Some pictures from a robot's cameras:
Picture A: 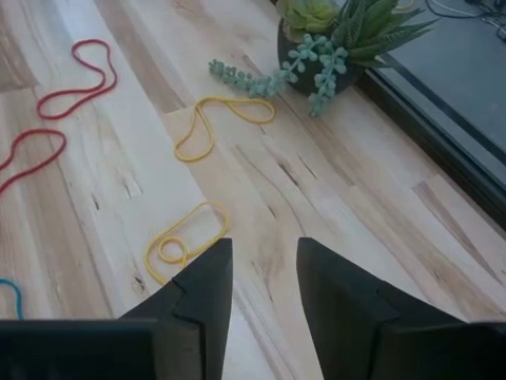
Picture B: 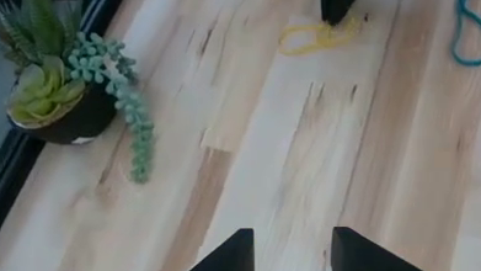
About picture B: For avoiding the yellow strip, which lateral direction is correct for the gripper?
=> left
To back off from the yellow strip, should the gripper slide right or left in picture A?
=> right
